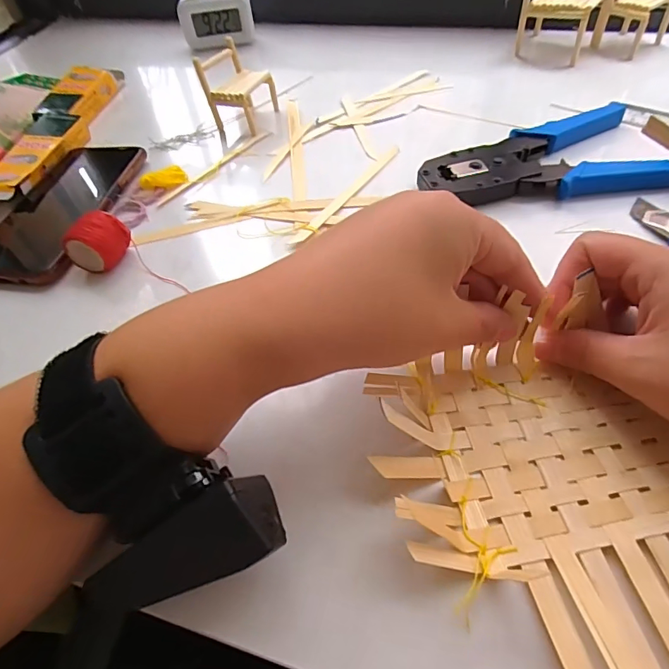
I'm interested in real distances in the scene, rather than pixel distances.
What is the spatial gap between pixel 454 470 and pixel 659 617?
0.288 feet

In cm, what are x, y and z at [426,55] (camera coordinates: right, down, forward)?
(11.9, -36.1, 58.3)

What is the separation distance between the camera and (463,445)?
219mm

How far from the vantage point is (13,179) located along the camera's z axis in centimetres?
36.1

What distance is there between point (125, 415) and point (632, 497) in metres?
0.208

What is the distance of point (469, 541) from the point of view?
0.618 feet

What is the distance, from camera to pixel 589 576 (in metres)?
0.176

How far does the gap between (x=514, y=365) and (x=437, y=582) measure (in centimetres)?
11.5

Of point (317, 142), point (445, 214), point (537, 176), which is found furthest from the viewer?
point (317, 142)

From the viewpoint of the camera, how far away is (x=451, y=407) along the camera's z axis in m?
0.231

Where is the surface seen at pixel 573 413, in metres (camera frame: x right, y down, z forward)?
(0.120, 0.040, 0.226)

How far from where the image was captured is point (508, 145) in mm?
352

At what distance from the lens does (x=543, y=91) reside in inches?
16.69

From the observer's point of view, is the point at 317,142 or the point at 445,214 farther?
the point at 317,142

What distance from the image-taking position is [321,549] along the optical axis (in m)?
0.201

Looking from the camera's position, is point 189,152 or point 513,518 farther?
point 189,152

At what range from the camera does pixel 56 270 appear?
31.4cm

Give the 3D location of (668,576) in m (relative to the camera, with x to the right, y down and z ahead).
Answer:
(0.131, 0.095, 0.177)

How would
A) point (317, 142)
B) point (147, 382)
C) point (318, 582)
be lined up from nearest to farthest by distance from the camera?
1. point (147, 382)
2. point (318, 582)
3. point (317, 142)

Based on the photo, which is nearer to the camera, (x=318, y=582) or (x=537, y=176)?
(x=318, y=582)

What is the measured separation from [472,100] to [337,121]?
5.05 inches

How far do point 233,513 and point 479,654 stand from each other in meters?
0.107

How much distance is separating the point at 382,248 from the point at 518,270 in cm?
7.1
